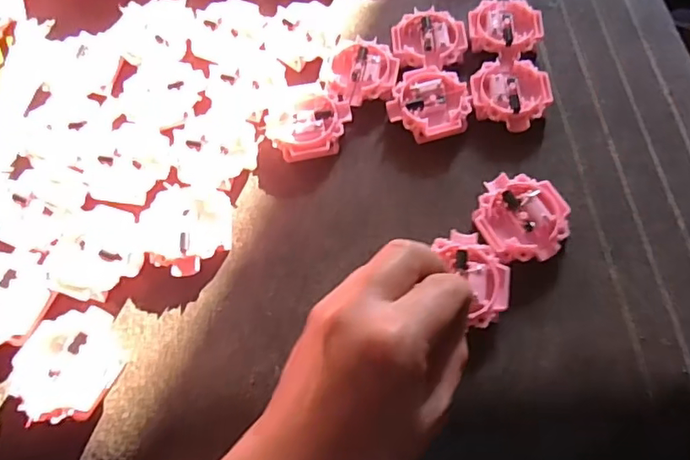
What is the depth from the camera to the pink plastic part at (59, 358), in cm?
29.1
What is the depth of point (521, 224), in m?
0.32
